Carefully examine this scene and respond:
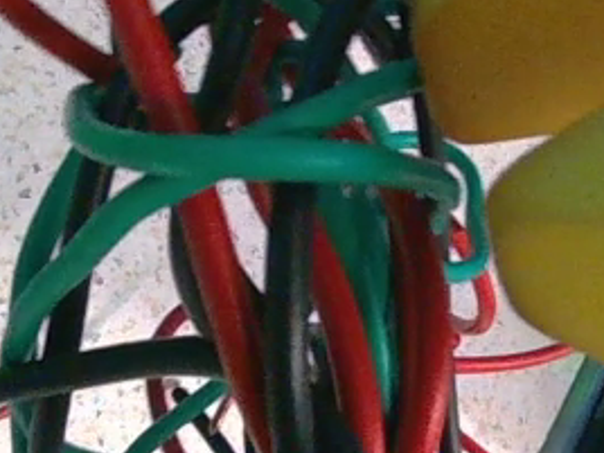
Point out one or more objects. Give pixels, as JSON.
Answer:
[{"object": "cables", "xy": [285, 219]}]

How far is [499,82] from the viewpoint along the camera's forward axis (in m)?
0.071

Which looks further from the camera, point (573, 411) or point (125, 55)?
point (573, 411)

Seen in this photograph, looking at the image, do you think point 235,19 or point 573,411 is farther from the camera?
point 573,411

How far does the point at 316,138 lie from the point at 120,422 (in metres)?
0.217

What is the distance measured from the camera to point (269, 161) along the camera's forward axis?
0.066 metres

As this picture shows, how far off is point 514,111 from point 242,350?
30mm

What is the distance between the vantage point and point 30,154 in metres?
0.278

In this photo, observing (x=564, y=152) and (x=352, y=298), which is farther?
(x=352, y=298)

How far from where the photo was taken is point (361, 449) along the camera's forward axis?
0.237 feet

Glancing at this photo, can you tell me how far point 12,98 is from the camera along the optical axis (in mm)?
280

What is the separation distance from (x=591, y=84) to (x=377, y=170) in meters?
0.020

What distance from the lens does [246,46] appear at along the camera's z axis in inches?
3.06

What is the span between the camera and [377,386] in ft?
0.248

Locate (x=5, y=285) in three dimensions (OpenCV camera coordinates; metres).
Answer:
(-0.085, 0.017, 0.259)

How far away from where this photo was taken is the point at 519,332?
432 mm

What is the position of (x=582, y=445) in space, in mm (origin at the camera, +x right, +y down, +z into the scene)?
(142, 111, 432)

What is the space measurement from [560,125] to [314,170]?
0.076ft
